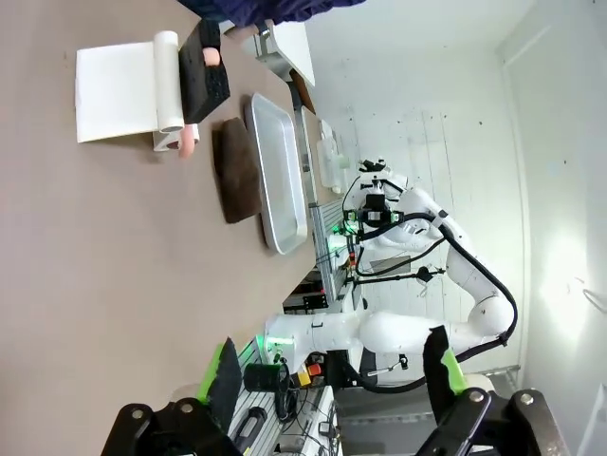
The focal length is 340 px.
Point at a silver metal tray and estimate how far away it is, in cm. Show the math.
Pixel: (270, 127)
Edge pixels: (265, 98), (291, 251)
Apparent span = √((291 − 265)² + (251 − 98)²) = 155 px
Actual span ≈ 37.3 cm
Depth = focal length × actual span / apparent span = 340 × 37.3 / 155 = 81.8 cm
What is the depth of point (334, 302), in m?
2.184
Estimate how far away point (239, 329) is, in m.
0.573
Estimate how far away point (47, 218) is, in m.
0.241
